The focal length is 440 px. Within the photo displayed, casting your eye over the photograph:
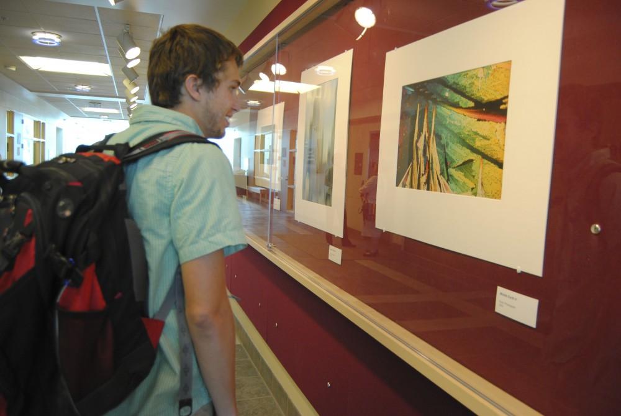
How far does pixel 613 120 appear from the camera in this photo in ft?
3.36

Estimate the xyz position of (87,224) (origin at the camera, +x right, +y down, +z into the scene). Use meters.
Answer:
(-0.47, 0.03, 0.93)

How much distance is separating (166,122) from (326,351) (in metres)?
1.82

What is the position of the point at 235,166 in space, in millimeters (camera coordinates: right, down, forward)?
(-928, -516, 5418)

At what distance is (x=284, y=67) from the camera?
354 cm

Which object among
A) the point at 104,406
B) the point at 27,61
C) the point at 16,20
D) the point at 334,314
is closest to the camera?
the point at 104,406

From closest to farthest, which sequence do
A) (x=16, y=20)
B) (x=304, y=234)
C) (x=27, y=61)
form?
(x=304, y=234) < (x=16, y=20) < (x=27, y=61)

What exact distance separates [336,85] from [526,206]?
1.56 metres

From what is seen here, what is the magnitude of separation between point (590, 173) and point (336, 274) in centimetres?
157

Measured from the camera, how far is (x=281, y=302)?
3.41m

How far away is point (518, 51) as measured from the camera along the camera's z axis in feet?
4.25

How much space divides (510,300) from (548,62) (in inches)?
26.9

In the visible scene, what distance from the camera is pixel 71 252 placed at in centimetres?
92

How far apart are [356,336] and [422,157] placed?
102 cm

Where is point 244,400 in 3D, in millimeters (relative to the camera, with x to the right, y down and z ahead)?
(-525, 1522, 3465)

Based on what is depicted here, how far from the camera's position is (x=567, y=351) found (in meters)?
1.13

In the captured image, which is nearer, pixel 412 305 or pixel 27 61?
pixel 412 305

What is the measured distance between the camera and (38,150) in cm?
1619

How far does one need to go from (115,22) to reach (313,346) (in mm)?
5286

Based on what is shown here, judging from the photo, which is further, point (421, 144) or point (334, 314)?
point (334, 314)

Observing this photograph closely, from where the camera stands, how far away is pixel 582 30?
110cm

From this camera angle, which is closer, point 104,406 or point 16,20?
point 104,406

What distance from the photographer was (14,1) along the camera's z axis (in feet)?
17.3
